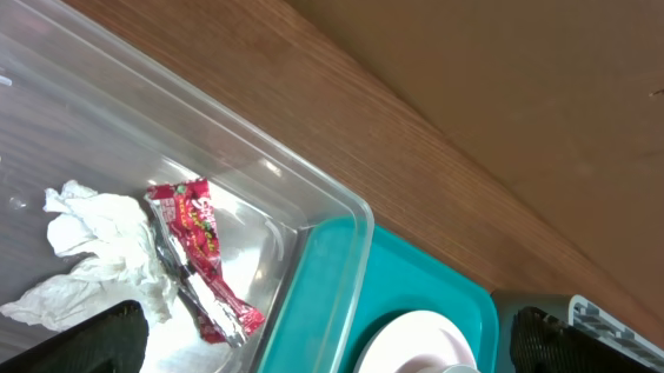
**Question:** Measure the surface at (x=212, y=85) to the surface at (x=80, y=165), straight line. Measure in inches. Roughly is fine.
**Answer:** 5 inches

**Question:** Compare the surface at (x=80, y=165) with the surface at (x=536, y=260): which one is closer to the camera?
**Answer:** the surface at (x=80, y=165)

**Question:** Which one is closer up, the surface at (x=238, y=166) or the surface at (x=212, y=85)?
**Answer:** the surface at (x=238, y=166)

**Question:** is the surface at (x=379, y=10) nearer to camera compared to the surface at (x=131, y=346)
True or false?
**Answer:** false

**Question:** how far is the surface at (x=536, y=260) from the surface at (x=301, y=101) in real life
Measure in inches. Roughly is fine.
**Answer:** 18 inches

